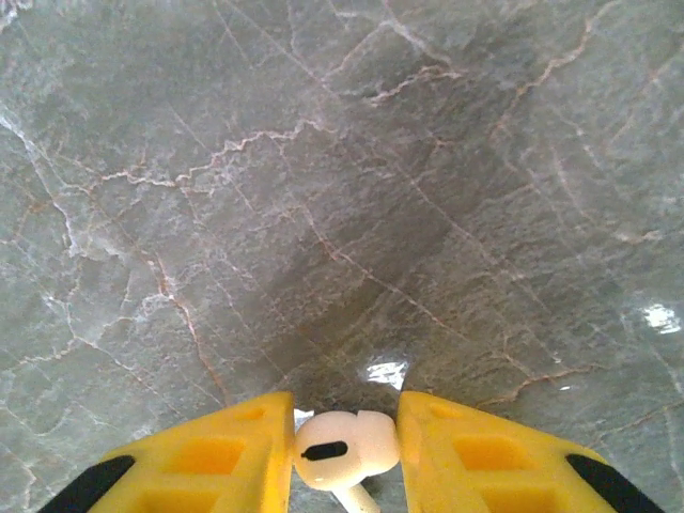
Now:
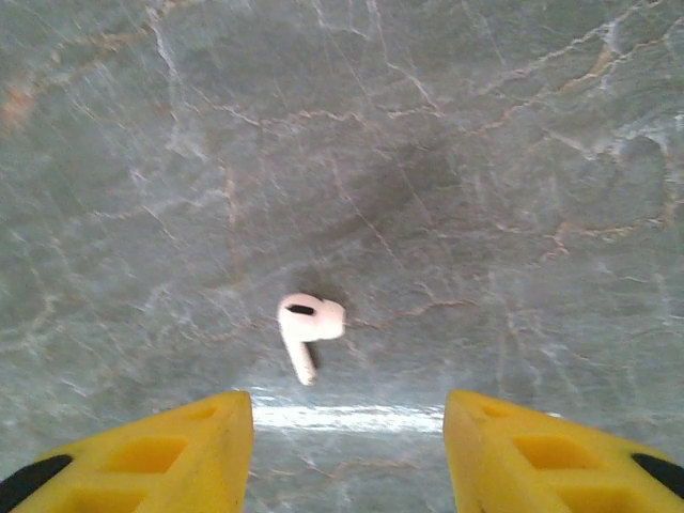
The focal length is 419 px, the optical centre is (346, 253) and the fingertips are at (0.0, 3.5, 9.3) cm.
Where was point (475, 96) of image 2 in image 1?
[515, 15]
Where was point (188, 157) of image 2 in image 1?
[102, 259]
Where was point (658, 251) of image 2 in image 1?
out of view
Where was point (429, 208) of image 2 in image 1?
[483, 239]
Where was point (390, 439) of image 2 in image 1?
out of view
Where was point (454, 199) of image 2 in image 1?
[525, 212]
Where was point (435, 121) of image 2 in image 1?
[453, 87]
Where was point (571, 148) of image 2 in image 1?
out of view
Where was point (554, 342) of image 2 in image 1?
out of view
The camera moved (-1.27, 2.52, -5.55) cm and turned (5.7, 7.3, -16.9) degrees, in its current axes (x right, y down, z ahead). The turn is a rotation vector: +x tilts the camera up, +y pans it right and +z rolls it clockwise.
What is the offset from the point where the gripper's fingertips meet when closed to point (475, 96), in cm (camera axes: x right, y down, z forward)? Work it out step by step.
Same point in image 1: (515, 15)
Lens distortion: small
Corrected for the turn = (515, 15) rotated by (-5.7, -7.3, 16.9) degrees = (500, 122)
Shift in y = 122 − 96 = 26 px
Pixels from centre = 122 − 253 = -131 px
Depth = (focal length × move down − pixels from centre × move ahead) ÷ shift = (419 × 2.52 − (-131) × (-5.55)) ÷ 26 = (1055.88 − 727.05) ÷ 26 = 328.83 ÷ 26 = 12.6 cm
Right of the camera = (x − centre x) × depth ÷ focal length = (475 − 346) × 12.6 ÷ 419 = 3.9 cm
Down from the camera = (y − centre y) × depth ÷ focal length = (96 − 253) × 12.6 ÷ 419 = -4.7 cm
From the fingertips = (right, down, depth) − fingertips = (3.9, -4.7, 12.6) − (0.0, 3.5, 9.3) = (3.9, -8.2, 3.3) cm
Between the fingers? no
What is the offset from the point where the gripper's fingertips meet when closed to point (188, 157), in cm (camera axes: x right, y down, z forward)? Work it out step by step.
Same point in image 1: (102, 259)
Lens distortion: small
Corrected for the turn = (102, 259) rotated by (-5.7, -7.3, 16.9) degrees = (29, 217)
Shift in x = 29 − 188 = -159 px
Pixels from centre = 29 − 346 = -317 px
Depth = (focal length × move right − pixels from centre × move ahead) ÷ shift = (419 × (-1.27) − (-317) × (-5.55)) ÷ (-159) = (-532.13 − 1759.35) ÷ (-159) = -2291.48 ÷ (-159) = 14.4 cm
Right of the camera = (x − centre x) × depth ÷ focal length = (188 − 346) × 14.4 ÷ 419 = -5.4 cm
Down from the camera = (y − centre y) × depth ÷ focal length = (157 − 253) × 14.4 ÷ 419 = -3.3 cm
From the fingertips = (right, down, depth) − fingertips = (-5.4, -3.3, 14.4) − (0.0, 3.5, 9.3) = (-5.4, -6.8, 5.1) cm
Between the fingers? no
